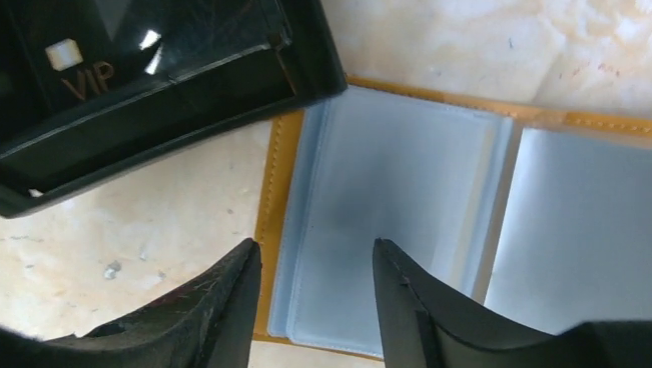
(1) Determine the distance from the spot at pixel (503, 307) to the spot at pixel (330, 306).
1. 0.064 metres 2. 0.220 metres 3. 0.119 metres
Solution: 1
(2) depth check: the spot at pixel (56, 186) vs the spot at pixel (503, 307), which is farther
1. the spot at pixel (503, 307) 2. the spot at pixel (56, 186)
Solution: 1
(3) Say whether the spot at pixel (330, 306) is located less than 0.07 metres from the camera that shot this.
1. Yes 2. No
Solution: 2
(4) Distance, the spot at pixel (200, 137) to the spot at pixel (40, 126)?
1. 0.045 metres 2. 0.021 metres 3. 0.009 metres
Solution: 1
(5) Could you work out the distance between the spot at pixel (560, 140) and the spot at pixel (174, 153)?
1. 0.131 metres 2. 0.093 metres
Solution: 1
